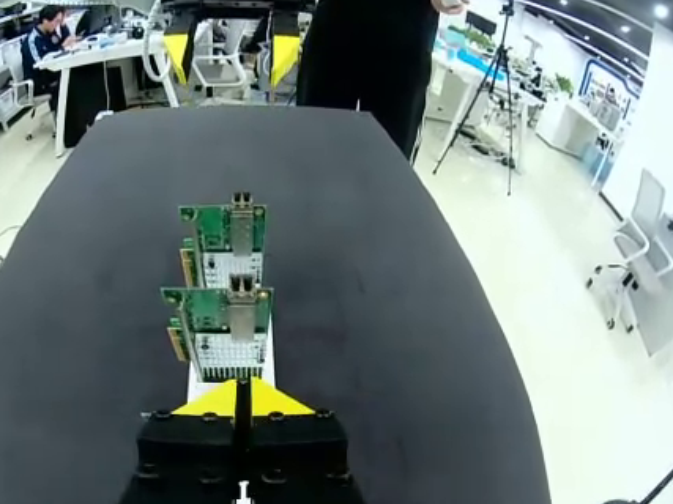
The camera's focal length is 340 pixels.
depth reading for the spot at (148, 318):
30.3 centimetres.
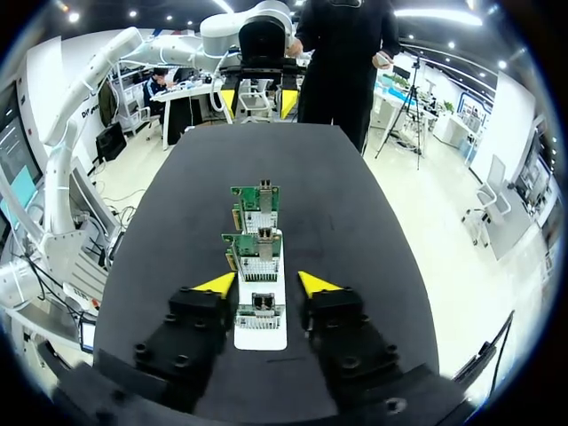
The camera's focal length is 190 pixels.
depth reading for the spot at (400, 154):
213.2 centimetres.
